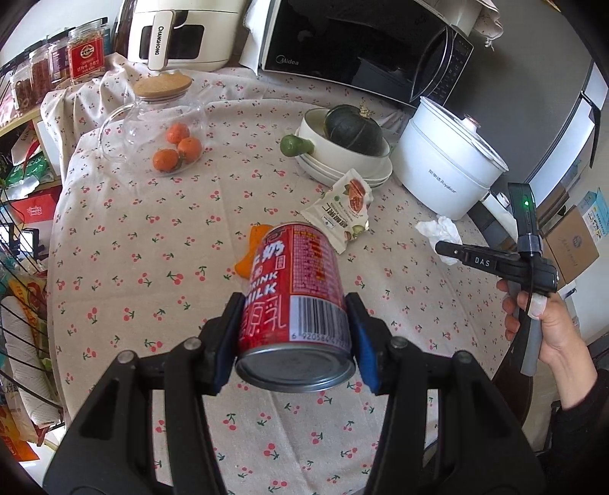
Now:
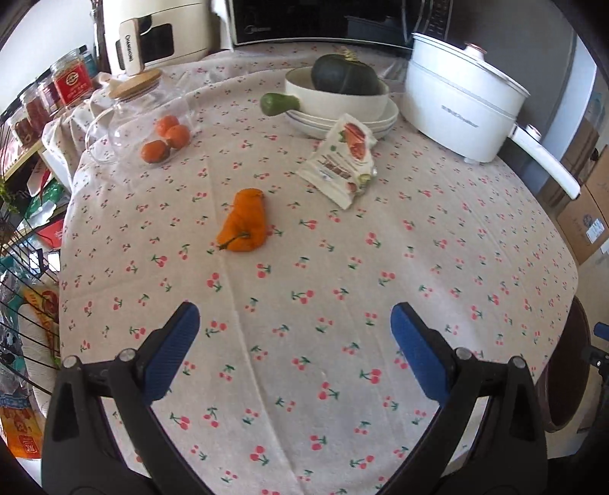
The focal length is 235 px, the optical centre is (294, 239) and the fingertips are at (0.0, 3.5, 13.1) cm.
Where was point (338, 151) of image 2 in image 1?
[340, 201]
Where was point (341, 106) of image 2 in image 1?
[348, 160]
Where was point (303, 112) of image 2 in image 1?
[315, 158]
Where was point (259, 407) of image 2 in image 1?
[271, 411]
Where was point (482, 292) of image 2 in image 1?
[438, 329]
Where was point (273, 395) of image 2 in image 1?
[283, 401]
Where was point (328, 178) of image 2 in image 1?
[329, 224]
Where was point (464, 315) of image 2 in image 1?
[423, 346]
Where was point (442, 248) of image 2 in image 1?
[411, 293]
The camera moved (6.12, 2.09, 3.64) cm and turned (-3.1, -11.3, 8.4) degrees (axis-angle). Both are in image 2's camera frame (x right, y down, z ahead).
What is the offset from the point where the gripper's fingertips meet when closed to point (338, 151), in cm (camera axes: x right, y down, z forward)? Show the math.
In image 1: (340, 201)
Lens distortion: small
Corrected for the turn = (340, 201) rotated by (3.1, 11.3, -8.4) degrees = (384, 175)
Shift in x = 384 - 338 = 46 px
Pixels from centre = 384 - 294 = 90 px
Depth = (focal length × move right - pixels from centre × move ahead) / shift = (235 × 6.12 - 90 × 3.64) / 46 = (1438.2 - 327.6) / 46 = 1110.6 / 46 = 24.1 cm
Right of the camera ≈ 4.8 cm
Down from the camera ≈ -9.7 cm
Offset = (right, down, depth) - fingertips = (4.8, -9.7, 24.1) - (0.0, 3.5, 13.1) = (4.8, -13.2, 11.0) cm
Between the fingers? no
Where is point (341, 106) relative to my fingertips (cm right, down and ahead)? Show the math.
In image 1: (348, 160)
Lens distortion: large, but it mostly cancels out here
Corrected for the turn = (348, 160) rotated by (3.1, 11.3, -8.4) degrees = (387, 129)
Shift in x = 387 - 341 = 46 px
Pixels from centre = 387 - 294 = 93 px
Depth = (focal length × move right - pixels from centre × move ahead) / shift = (235 × 6.12 - 93 × 3.64) / 46 = (1438.2 - 338.52) / 46 = 1099.68 / 46 = 23.9 cm
Right of the camera ≈ 5.5 cm
Down from the camera ≈ -15.6 cm
Offset = (right, down, depth) - fingertips = (5.5, -15.6, 23.9) - (0.0, 3.5, 13.1) = (5.5, -19.1, 10.8) cm
Between the fingers? no
